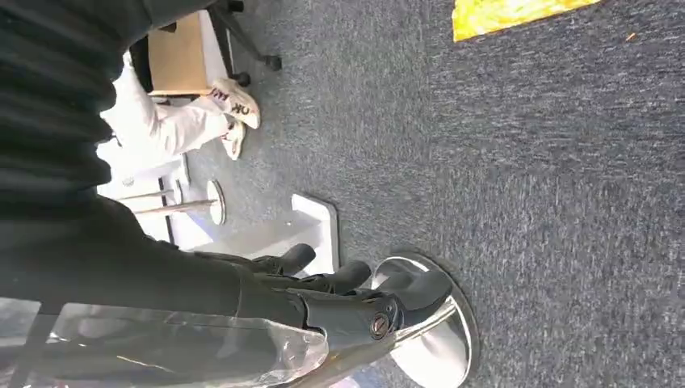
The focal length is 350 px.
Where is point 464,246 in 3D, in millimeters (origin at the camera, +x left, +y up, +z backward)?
(-277, -113, -791)

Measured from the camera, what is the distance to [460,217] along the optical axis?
0.788 meters

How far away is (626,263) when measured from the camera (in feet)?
1.751

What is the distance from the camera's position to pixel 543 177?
24.31 inches

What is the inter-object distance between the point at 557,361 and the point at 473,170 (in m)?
0.397

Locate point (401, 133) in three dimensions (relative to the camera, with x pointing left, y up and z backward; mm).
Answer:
(-152, 160, -896)

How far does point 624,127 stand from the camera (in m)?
0.506

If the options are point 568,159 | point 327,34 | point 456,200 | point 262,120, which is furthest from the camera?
point 262,120

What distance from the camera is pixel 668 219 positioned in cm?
48.4

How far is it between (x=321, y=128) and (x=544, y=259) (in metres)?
0.817

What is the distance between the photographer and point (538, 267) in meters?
0.654

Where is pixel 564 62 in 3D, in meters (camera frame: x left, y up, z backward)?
(-0.357, 0.215, -0.557)

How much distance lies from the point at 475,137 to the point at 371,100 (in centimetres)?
35.2

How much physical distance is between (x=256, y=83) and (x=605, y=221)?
147.0cm

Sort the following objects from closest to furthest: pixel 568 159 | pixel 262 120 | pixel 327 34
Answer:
pixel 568 159
pixel 327 34
pixel 262 120

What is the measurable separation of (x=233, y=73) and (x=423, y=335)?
154.2 centimetres

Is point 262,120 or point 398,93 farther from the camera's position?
point 262,120

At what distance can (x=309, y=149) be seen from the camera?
132.6 cm

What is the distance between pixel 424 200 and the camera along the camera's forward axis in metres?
0.872

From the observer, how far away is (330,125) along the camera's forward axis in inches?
46.28

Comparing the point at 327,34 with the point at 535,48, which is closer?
the point at 535,48

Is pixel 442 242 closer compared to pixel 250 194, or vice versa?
pixel 442 242

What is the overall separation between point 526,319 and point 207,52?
5.845 feet
